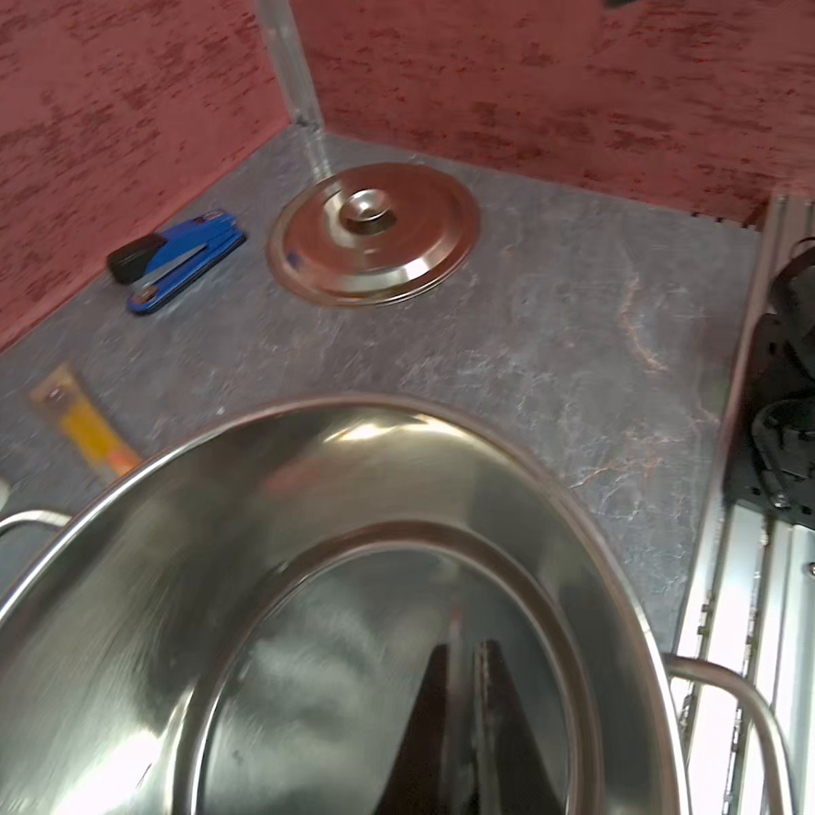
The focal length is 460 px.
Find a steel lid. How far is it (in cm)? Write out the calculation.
Location: (375, 233)
Opposite edges: (268, 251), (478, 217)
Size in pixels = sqrt((478 - 268)**2 + (251 - 217)**2) = 213 px
Physical size ~ 26.0 cm
Distance from the camera = focal length * physical size / size in pixels = 460 * 26.0 / 213 = 56.2 cm
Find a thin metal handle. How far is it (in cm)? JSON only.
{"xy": [737, 689], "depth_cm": 14.5}
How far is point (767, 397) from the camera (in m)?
0.373
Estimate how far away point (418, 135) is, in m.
0.736
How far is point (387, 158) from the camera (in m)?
0.672
